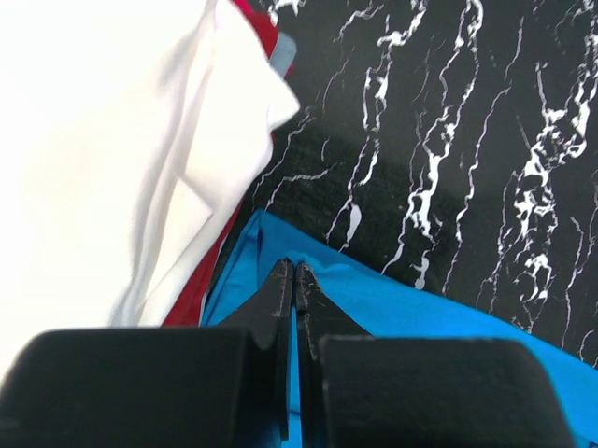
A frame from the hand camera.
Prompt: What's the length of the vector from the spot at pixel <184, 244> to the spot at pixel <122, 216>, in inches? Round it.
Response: 1 in

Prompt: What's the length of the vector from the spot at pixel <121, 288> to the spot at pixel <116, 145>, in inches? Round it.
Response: 2 in

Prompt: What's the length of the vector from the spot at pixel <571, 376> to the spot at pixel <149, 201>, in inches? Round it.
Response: 15 in

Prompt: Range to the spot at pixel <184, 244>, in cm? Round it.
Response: 14 cm

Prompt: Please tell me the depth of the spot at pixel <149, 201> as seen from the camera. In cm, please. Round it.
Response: 13 cm

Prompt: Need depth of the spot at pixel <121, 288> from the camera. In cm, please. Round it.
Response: 13 cm

